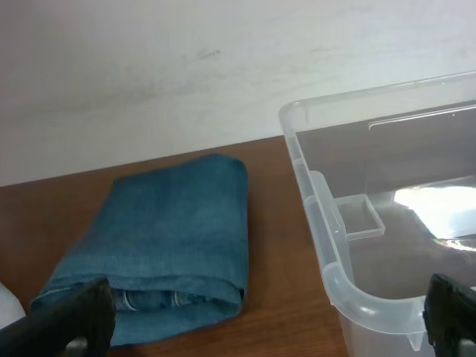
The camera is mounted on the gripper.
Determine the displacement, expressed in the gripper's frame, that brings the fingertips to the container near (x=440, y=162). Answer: Right: 20.6 cm, down: 8.1 cm and forward: 29.2 cm
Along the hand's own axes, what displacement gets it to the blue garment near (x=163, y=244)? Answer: Left: 10.7 cm, down: 12.4 cm and forward: 18.4 cm
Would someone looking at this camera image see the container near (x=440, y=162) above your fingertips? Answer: Yes
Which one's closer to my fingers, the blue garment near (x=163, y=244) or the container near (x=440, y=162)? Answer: The blue garment
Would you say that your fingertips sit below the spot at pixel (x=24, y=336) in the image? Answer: No
